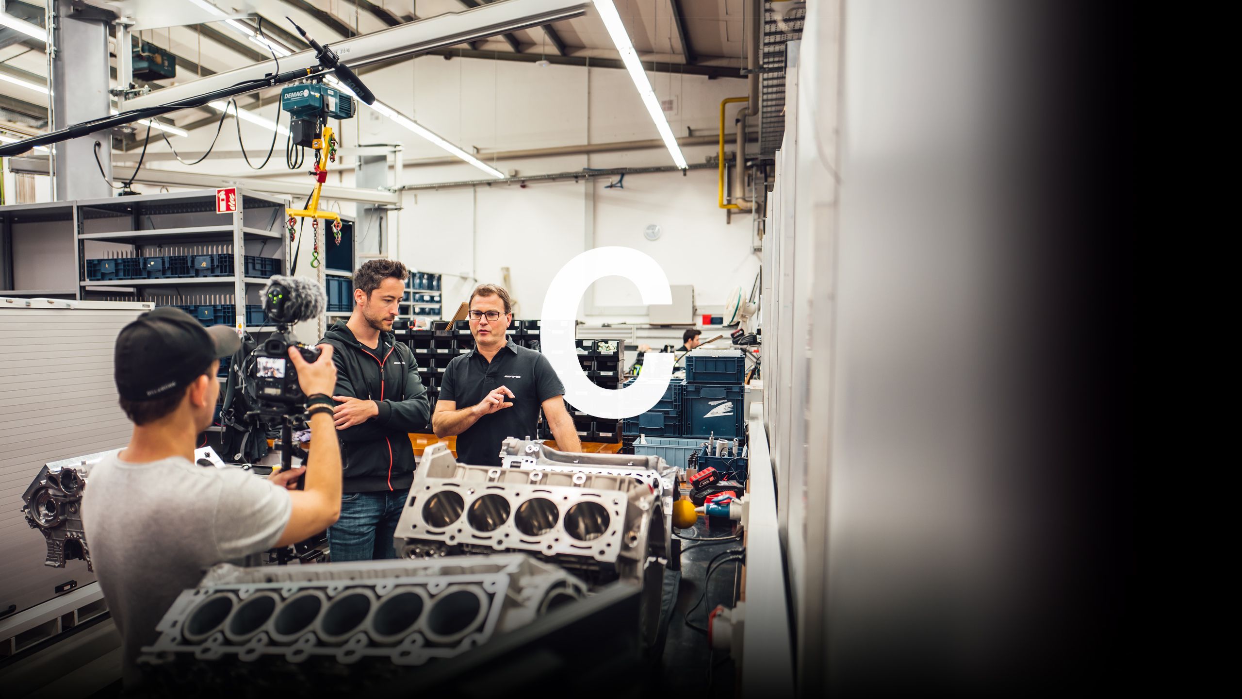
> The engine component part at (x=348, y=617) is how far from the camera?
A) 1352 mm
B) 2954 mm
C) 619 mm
A) 1352 mm
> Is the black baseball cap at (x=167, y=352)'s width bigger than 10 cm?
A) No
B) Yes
B) Yes
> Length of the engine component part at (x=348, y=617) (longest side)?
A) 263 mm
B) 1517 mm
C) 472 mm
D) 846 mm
D) 846 mm
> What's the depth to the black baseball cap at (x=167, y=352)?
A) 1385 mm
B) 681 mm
A) 1385 mm
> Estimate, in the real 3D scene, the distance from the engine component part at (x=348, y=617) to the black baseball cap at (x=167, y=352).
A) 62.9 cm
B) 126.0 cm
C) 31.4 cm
A) 62.9 cm
